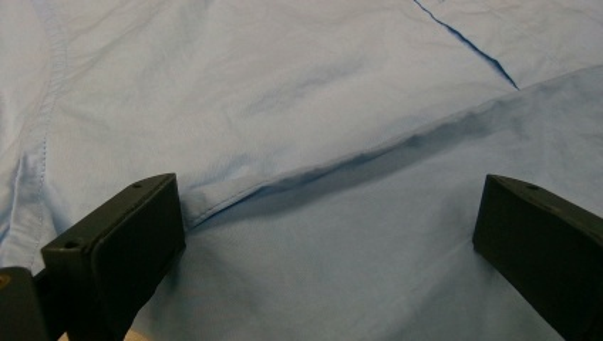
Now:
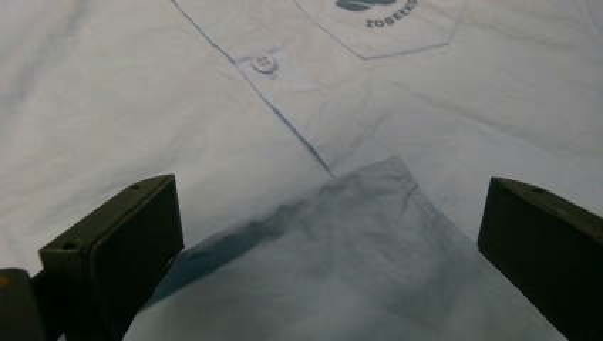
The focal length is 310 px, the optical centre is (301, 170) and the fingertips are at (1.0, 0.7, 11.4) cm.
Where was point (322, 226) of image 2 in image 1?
[534, 127]
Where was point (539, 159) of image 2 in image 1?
out of view
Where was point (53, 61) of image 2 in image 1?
out of view
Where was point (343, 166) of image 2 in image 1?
[531, 81]
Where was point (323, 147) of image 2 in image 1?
[508, 62]
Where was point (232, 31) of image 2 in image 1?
out of view
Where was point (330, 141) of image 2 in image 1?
[514, 58]
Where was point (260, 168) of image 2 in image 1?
[446, 78]
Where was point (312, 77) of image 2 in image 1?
[482, 1]
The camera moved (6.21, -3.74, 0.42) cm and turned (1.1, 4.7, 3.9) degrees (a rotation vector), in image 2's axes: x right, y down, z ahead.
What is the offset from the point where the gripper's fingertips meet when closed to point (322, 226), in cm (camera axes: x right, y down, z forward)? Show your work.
Same point in image 1: (534, 127)
Lens distortion: small
Without the rotation = (534, 127) rotated by (-1.1, -4.7, -3.9) degrees = (493, 121)
Shift in x = 493 - 322 = 171 px
Pixels from centre = 493 - 301 = 192 px
Depth = (focal length * move right - pixels from centre * move ahead) / shift = (310 * 6.21 - 192 * 0.42) / 171 = (1925.1 - 80.64) / 171 = 1844.46 / 171 = 10.8 cm
Right of the camera = (x - centre x) * depth / focal length = (322 - 301) * 10.8 / 310 = 0.7 cm
Down from the camera = (y - centre y) * depth / focal length = (226 - 170) * 10.8 / 310 = 2.0 cm
From the fingertips = (right, down, depth) - fingertips = (0.7, 2.0, 10.8) - (1.0, 0.7, 11.4) = (-0.3, 1.3, -0.6) cm
Between the fingers? yes
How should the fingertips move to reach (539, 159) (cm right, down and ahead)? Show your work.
Same point in image 1: out of view, so can't triangulate
Depth by eye ≈ 13.1 cm
Right of the camera = (x - centre x) * depth / focal length = (539 - 301) * 13.1 / 310 = 10.1 cm
Down from the camera = (y - centre y) * depth / focal length = (159 - 170) * 13.1 / 310 = -0.5 cm
From the fingertips = (right, down, depth) - fingertips = (10.1, -0.5, 13.1) - (1.0, 0.7, 11.4) = (9.1, -1.2, 1.7) cm
Between the fingers? no
